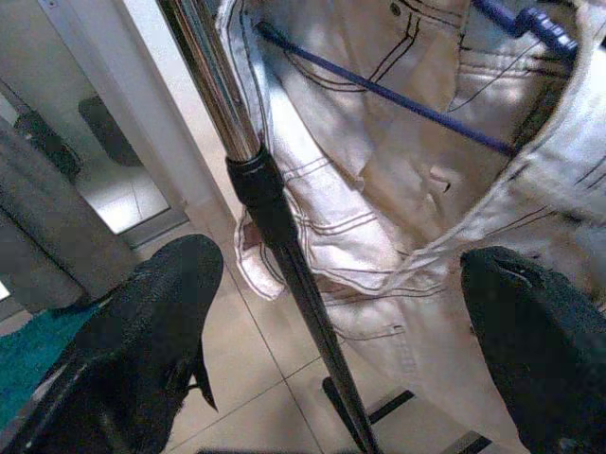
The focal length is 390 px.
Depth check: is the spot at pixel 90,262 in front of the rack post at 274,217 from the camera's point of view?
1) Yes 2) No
2
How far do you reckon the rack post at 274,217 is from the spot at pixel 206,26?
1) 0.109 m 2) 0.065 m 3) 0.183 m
1
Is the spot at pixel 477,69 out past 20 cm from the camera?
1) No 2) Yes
1
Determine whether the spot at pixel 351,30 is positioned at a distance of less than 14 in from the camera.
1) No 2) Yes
2
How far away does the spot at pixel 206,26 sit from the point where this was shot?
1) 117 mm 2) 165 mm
2
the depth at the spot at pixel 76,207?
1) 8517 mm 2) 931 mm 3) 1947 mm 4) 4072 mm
2
